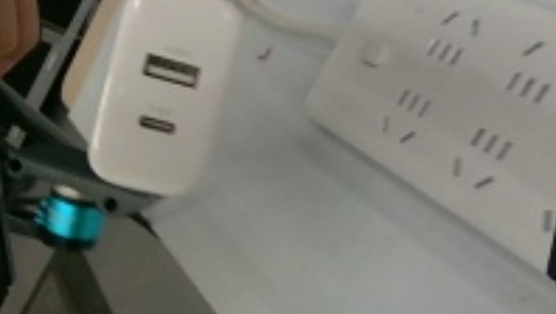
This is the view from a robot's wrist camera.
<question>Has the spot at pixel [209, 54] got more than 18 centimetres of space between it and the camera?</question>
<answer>no</answer>
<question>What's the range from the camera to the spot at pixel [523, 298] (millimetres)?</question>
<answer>251 millimetres</answer>
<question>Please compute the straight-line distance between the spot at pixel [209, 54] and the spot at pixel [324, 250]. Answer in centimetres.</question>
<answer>20 centimetres</answer>
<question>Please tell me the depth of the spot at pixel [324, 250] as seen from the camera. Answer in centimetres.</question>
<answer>32 centimetres</answer>
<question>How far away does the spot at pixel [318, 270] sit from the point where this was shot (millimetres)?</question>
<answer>321 millimetres</answer>
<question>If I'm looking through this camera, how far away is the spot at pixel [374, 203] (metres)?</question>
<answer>0.31 metres</answer>
